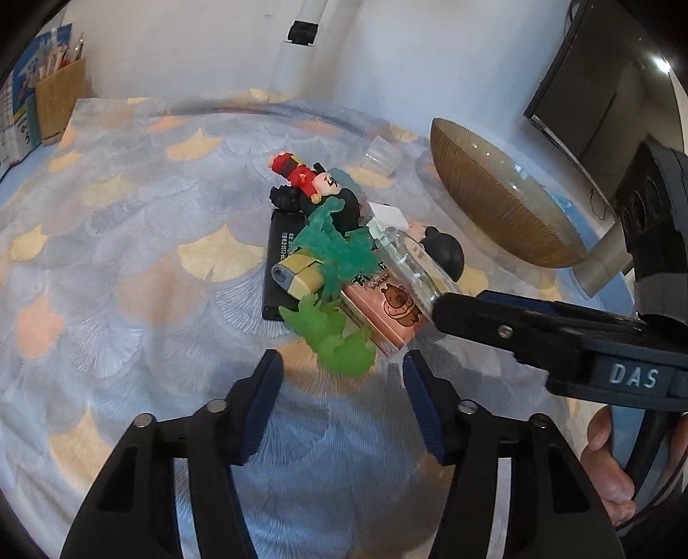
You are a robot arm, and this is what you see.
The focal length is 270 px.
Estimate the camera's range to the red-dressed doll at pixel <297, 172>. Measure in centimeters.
Around 14.5 cm.
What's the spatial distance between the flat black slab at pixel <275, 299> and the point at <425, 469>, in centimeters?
Around 12.1 cm.
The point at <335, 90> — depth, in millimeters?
Around 320 mm.
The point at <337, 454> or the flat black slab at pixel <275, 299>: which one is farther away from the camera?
The flat black slab at pixel <275, 299>.
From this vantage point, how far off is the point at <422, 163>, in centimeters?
Around 33.1 cm.
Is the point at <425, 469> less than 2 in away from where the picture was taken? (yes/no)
No.
